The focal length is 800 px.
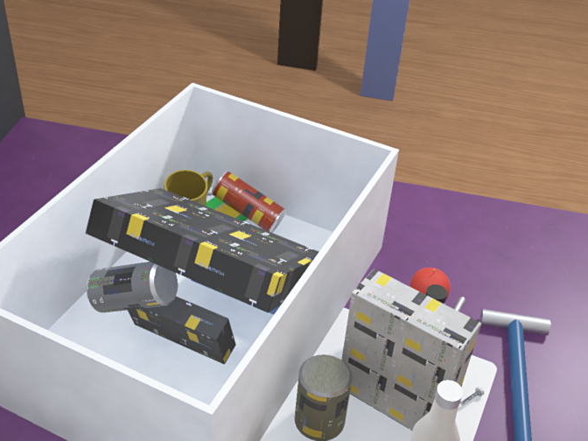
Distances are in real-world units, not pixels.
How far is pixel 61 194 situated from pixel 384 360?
531 mm

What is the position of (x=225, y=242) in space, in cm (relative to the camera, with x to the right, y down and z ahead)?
(-9.7, 3.2, 113.2)

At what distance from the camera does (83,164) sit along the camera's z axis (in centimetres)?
160.7

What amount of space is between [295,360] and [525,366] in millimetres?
368

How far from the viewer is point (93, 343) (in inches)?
49.39

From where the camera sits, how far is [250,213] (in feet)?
4.729

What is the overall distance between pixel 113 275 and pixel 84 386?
0.641 feet

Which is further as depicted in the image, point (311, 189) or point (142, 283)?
point (311, 189)

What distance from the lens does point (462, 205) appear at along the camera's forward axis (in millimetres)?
1579

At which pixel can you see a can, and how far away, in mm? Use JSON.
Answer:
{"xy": [322, 397], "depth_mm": 1077}

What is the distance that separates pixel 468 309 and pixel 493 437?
256 mm

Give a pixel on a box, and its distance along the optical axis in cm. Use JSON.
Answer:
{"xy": [202, 245], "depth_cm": 109.2}

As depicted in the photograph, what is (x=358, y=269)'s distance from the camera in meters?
1.353

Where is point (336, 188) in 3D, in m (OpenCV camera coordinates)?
(0.075, -0.057, 1.425)

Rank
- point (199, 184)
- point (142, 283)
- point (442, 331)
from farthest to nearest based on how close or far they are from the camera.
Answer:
point (199, 184) > point (142, 283) > point (442, 331)

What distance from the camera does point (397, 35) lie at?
2.841m

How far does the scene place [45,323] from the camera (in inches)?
49.44

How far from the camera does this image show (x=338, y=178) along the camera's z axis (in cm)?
140.9
